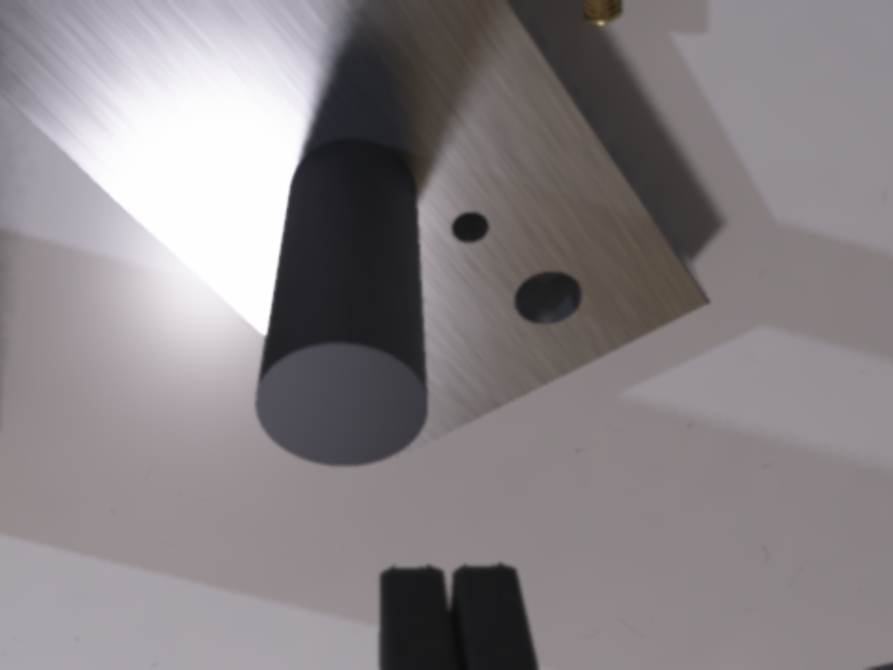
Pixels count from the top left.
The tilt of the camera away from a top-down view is 40 deg.
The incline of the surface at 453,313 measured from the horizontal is 0 deg.
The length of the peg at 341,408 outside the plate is 6.7 centimeters.
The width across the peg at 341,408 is 2.9 centimeters.
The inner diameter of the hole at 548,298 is 1.6 centimeters.
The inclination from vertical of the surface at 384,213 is 0 deg.
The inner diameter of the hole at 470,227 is 0.9 centimeters.
